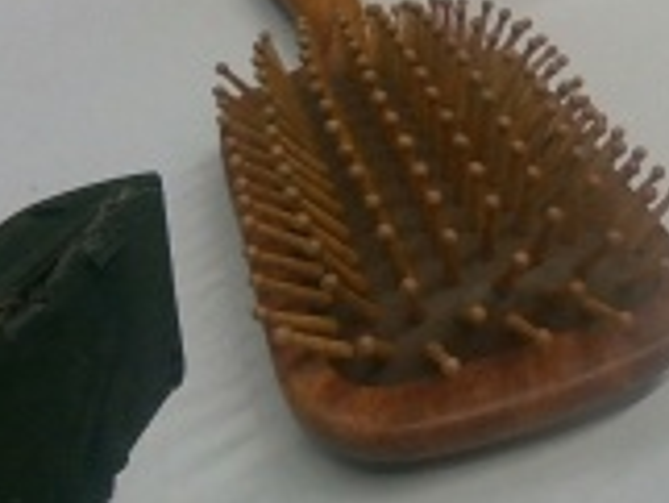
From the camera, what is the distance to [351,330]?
16.6 cm

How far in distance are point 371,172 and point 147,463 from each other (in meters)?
0.07

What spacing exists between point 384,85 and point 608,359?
0.09 m

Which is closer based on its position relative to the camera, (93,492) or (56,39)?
(93,492)

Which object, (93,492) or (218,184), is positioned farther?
(218,184)

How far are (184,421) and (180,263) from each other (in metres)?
0.05

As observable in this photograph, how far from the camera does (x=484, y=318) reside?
159mm

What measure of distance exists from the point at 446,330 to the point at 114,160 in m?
0.13

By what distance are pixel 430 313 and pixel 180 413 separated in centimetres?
5.6

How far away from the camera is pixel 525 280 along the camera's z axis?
163mm

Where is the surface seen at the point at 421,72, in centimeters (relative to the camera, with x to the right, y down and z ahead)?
(2.0, -4.1, 20.7)

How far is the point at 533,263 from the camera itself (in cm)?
16.4

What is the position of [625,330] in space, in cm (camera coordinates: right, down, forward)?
(5.4, 1.5, 16.3)

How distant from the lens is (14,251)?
0.263 ft

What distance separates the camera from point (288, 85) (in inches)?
8.92

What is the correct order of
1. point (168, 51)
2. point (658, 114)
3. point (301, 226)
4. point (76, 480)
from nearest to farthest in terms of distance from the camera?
point (76, 480) < point (301, 226) < point (658, 114) < point (168, 51)

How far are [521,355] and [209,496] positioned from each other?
6.1 centimetres

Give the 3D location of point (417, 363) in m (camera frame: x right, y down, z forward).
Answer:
(0.015, 0.020, 0.162)

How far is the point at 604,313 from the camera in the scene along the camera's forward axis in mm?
162

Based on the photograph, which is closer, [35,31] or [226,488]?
[226,488]

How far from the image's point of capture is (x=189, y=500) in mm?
172

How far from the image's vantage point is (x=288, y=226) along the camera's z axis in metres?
0.19

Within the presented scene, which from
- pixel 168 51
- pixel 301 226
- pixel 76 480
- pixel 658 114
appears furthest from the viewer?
pixel 168 51
